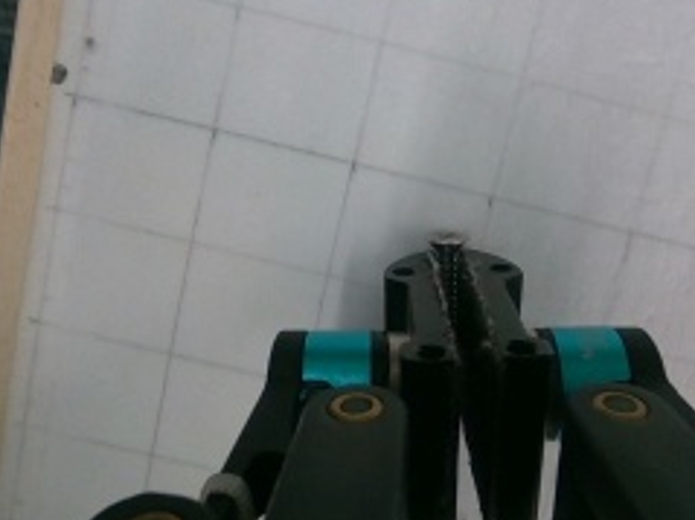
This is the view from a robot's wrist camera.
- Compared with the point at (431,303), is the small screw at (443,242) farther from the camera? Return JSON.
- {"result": true}
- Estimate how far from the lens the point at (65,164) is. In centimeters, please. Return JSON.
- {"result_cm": 10.7}
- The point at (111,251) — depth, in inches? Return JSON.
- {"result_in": 4.3}
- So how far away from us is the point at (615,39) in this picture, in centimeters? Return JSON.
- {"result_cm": 9.9}
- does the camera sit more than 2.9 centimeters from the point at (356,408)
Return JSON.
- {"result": true}
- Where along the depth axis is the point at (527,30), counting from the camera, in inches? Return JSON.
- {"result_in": 3.9}
